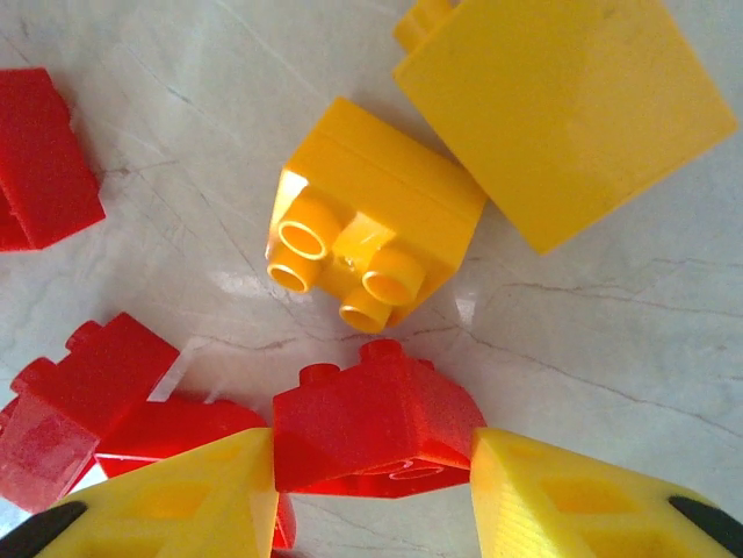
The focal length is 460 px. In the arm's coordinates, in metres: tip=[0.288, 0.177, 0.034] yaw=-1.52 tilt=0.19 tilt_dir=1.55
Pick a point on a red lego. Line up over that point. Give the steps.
Red lego: pixel (380, 429)
Spot straight below the gripper: (373, 452)
Gap right in the image ≈ 0.003 m
Gap up in the image ≈ 0.010 m
Image right, in the arm's axes = (cos(yaw), sin(yaw)) = (cos(-1.52), sin(-1.52)) = (0.051, -0.999)
Image up, in the arm's axes = (-sin(yaw), cos(yaw)) = (0.999, 0.051)
Move = gap right * image right + gap up * image up = 0.003 * (0.051, -0.999) + 0.010 * (0.999, 0.051) = (0.010, -0.002) m
Goal = tip + move = (0.288, 0.177) + (0.010, -0.002) = (0.298, 0.175) m
Distance to move = sqrt(0.010^2 + (-0.002)^2) = 0.010 m
Lined up to begin with (within 0.02 m)? 0.010 < 0.02, so yes
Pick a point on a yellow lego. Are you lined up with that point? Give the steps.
Yellow lego: pixel (571, 104)
Spot straight below the gripper: (373, 452)
Gap right in the image ≈ 0.028 m
Gap up in the image ≈ 0.066 m
Image right, in the arm's axes = (cos(yaw), sin(yaw)) = (cos(-1.52), sin(-1.52)) = (0.051, -0.999)
Image up, in the arm's axes = (-sin(yaw), cos(yaw)) = (0.999, 0.051)
Move = gap right * image right + gap up * image up = 0.028 * (0.051, -0.999) + 0.066 * (0.999, 0.051) = (0.067, -0.025) m
Goal = tip + move = (0.288, 0.177) + (0.067, -0.025) = (0.355, 0.152) m
Distance to move = sqrt(0.067^2 + (-0.025)^2) = 0.072 m
Lined up (within 0.02 m)? 0.072 >= 0.02, so no
